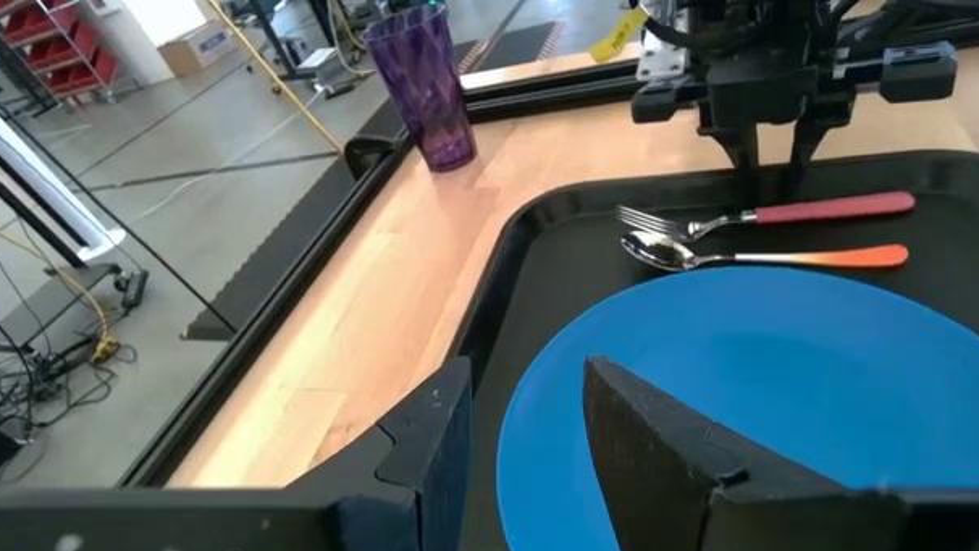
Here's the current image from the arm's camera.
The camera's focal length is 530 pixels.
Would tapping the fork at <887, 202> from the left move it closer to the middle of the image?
No.
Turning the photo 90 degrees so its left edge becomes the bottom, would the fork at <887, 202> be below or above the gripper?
Above.
